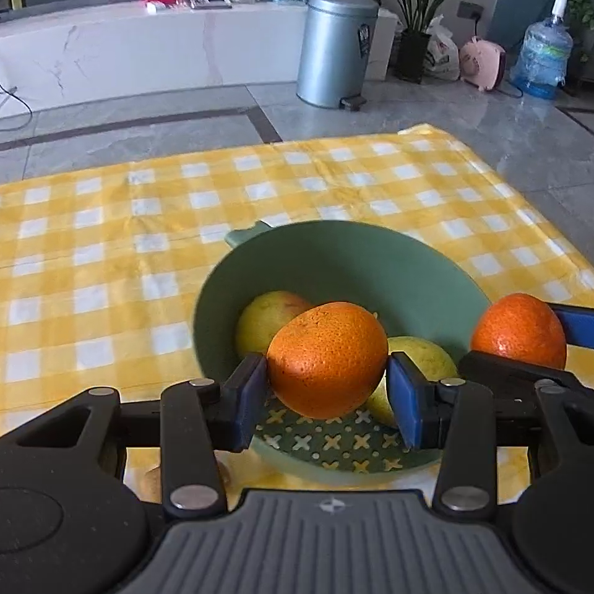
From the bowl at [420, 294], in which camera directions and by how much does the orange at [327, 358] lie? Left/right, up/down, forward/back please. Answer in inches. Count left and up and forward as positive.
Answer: +2.8, +0.0, -8.4
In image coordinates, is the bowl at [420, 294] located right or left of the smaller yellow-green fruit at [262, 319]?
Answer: right
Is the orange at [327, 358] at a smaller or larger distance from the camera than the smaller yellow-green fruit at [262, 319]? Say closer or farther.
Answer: closer
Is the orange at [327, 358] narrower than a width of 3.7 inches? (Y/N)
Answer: Y
